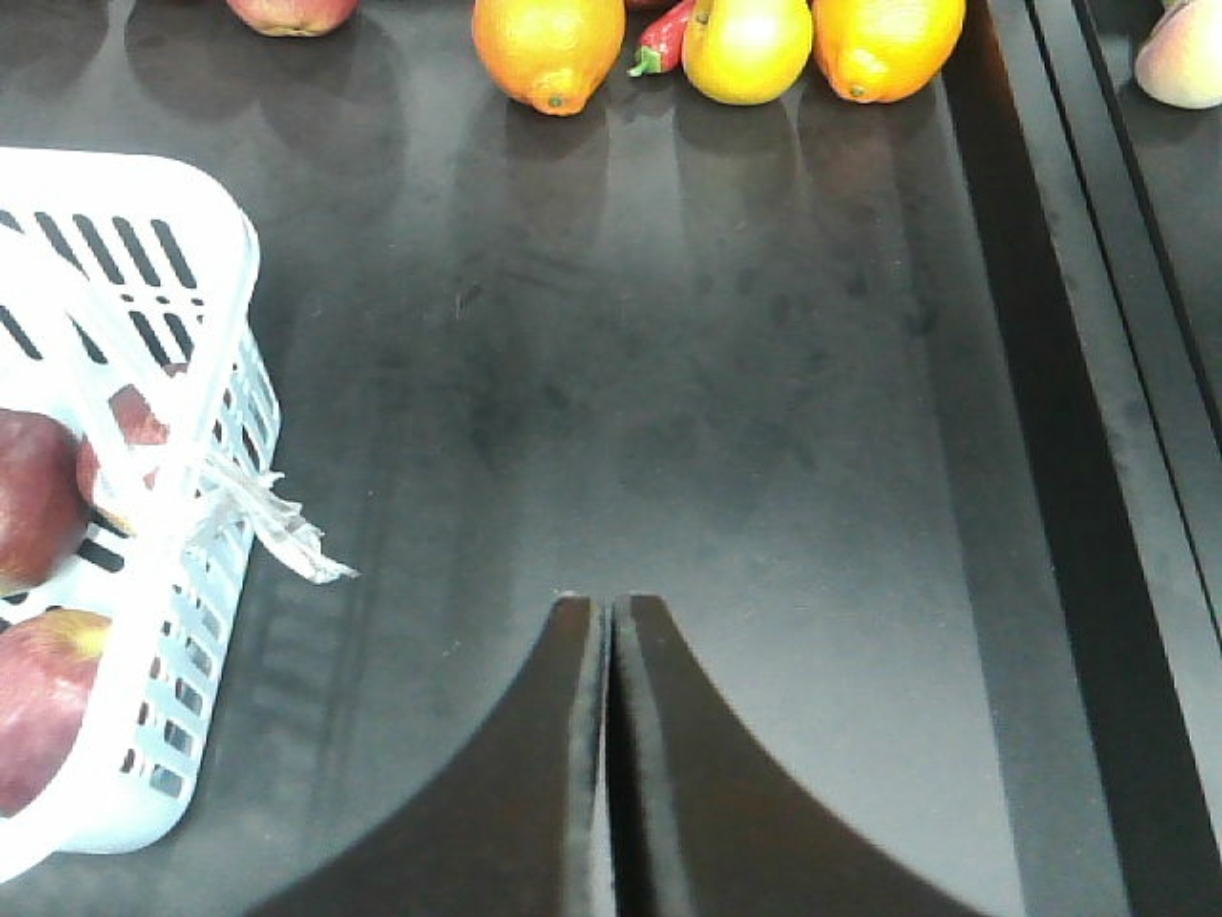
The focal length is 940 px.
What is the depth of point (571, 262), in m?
0.571
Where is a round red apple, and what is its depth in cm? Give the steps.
Pixel: (44, 514)
Edges: (43, 415), (43, 581)
Apparent size = 581 − 415 = 166 px
Physical size ≈ 7.6 cm
Depth = focal length × physical size / apparent size = 940 × 7.6 / 166 = 43.0 cm
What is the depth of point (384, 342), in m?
0.536
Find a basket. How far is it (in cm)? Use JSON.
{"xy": [134, 272], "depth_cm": 42.5}
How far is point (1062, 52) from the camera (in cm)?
58.9
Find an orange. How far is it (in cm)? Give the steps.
Pixel: (548, 52)
Edges: (480, 58), (615, 58)
Apparent size = 615 − 480 = 135 px
Physical size ≈ 8.4 cm
Depth = focal length × physical size / apparent size = 940 × 8.4 / 135 = 58.5 cm
